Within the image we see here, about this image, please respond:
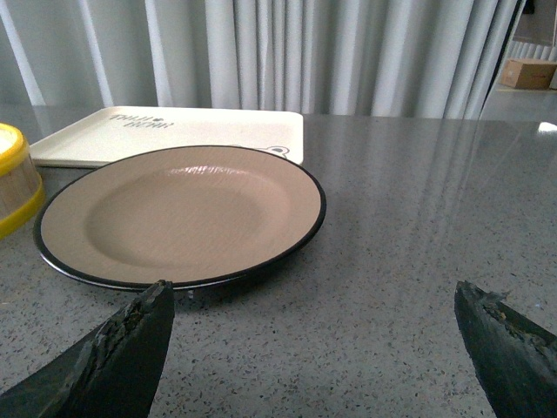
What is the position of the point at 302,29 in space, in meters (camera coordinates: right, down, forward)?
(0.043, -0.336, 0.628)

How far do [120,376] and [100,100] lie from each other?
0.805 m

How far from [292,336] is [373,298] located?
0.233 feet

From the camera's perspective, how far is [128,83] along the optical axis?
2.331 feet

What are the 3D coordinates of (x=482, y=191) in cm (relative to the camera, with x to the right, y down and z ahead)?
(24.7, -2.7, 41.7)

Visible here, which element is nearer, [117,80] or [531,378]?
[531,378]

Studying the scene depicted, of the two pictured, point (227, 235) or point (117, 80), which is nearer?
point (227, 235)

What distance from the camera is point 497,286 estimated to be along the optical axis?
10.65 inches

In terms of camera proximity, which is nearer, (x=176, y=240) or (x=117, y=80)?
(x=176, y=240)

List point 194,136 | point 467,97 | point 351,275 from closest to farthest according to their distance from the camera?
point 351,275 < point 194,136 < point 467,97

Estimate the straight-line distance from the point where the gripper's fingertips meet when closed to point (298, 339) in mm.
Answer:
136

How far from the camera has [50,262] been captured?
0.208 metres

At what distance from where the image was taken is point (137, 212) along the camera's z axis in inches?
12.38

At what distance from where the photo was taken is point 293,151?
1.686ft

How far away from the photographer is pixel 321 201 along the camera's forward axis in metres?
0.282

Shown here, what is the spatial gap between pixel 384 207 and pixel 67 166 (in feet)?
1.334

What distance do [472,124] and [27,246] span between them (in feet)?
2.364

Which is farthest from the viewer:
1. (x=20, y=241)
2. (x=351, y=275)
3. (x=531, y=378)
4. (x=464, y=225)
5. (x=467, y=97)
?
(x=467, y=97)

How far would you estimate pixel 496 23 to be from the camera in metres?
0.600

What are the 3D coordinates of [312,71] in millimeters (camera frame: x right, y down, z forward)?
(64, -275, 672)

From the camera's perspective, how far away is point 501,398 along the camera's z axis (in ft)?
0.266

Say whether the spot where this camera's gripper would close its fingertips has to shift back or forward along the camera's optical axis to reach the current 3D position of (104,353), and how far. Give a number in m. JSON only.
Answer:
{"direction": "back", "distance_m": 0.032}

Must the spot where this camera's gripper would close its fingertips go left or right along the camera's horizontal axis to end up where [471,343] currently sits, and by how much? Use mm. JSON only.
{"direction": "right", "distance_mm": 43}

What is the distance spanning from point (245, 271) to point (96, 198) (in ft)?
0.577

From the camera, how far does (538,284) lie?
0.273 meters

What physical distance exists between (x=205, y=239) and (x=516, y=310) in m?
0.244

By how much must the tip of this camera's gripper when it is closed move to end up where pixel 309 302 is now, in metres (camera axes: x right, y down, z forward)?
(0.014, 0.042, 0.151)
